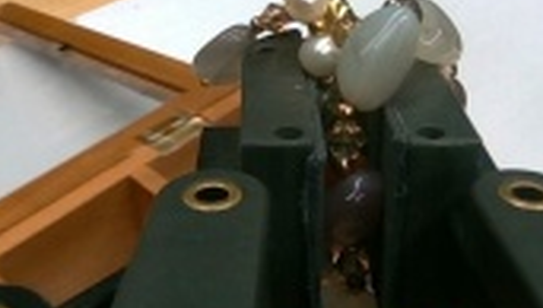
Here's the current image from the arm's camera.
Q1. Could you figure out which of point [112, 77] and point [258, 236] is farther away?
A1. point [112, 77]

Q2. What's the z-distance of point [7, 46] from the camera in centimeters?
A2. 37.7

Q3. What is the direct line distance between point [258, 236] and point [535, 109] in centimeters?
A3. 33.9

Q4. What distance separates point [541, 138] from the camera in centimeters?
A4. 35.7

